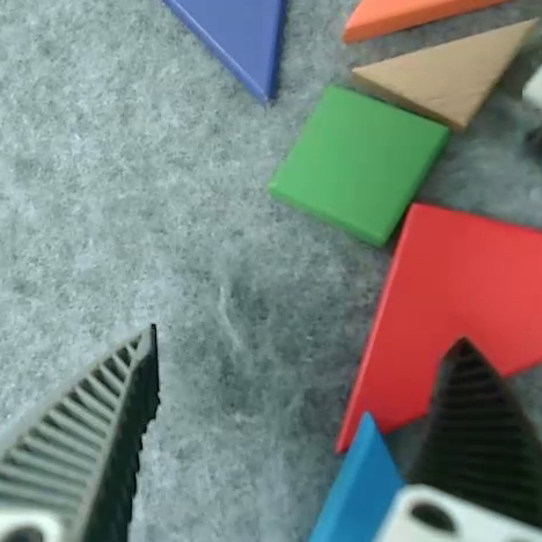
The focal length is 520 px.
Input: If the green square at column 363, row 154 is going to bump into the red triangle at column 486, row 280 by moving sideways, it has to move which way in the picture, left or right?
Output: right
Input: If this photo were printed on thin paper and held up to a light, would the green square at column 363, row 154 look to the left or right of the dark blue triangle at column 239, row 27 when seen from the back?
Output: left
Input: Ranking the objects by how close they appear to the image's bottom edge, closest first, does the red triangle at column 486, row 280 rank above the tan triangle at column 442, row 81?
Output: yes
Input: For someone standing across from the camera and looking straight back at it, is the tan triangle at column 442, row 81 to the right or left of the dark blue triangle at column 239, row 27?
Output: left
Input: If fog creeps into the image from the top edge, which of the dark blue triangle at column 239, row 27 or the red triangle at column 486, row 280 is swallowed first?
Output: the dark blue triangle
